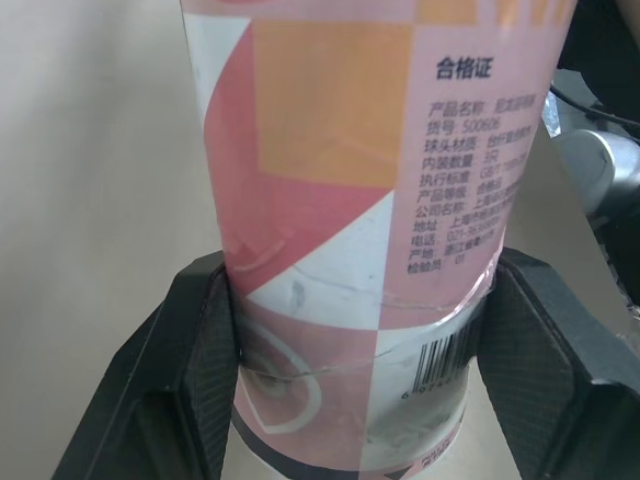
Depth order question: does the point at (380, 461) come after the point at (285, 14) going away from the camera? Answer: yes
Depth estimate for the point at (221, 369), please. I need it in millimetres. Answer: 72 millimeters
Can you estimate how far the point at (530, 128) is from the point at (333, 453) in millimetres? Answer: 64 millimeters
